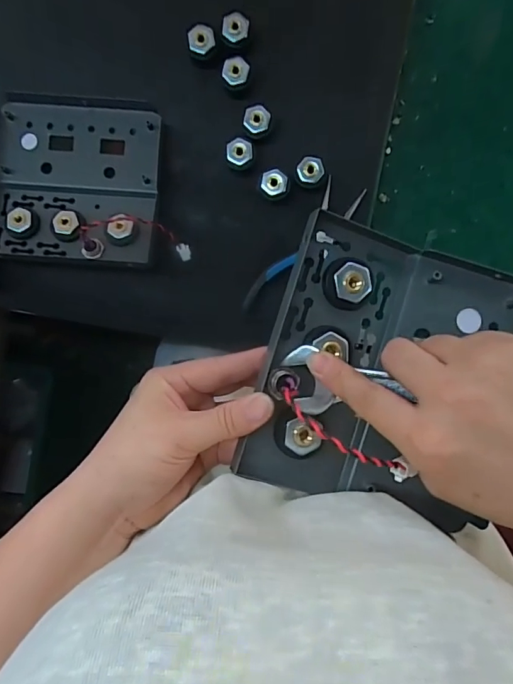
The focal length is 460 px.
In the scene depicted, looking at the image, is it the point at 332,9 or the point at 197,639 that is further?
the point at 332,9

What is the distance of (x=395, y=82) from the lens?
0.43m

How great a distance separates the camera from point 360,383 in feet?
0.77

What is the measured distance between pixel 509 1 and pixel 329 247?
348 millimetres

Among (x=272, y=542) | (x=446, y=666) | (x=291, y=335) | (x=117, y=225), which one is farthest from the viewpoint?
(x=117, y=225)

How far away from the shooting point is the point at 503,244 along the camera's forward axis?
0.46 meters

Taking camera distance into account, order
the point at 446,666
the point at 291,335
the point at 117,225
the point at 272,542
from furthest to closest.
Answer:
the point at 117,225, the point at 291,335, the point at 272,542, the point at 446,666

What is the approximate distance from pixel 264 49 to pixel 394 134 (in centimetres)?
14.5

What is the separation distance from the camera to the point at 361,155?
434 mm

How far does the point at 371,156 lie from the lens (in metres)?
0.44

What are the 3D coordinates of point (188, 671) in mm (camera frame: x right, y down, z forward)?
(-20, 97, 137)

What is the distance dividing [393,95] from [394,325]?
269 millimetres

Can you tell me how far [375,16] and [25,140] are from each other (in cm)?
34.1

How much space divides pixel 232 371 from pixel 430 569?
143 millimetres

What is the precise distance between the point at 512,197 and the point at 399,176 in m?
0.11

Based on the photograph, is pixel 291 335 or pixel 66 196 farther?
pixel 66 196

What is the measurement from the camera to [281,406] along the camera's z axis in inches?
10.72

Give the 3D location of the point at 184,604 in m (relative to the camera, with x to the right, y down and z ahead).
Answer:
(-0.024, 0.086, 0.152)

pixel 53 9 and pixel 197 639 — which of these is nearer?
pixel 197 639

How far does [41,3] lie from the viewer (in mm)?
440

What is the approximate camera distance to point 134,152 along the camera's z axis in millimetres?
431

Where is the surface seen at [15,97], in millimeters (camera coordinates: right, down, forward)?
(-225, -228, 434)

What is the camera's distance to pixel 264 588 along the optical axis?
0.525 ft
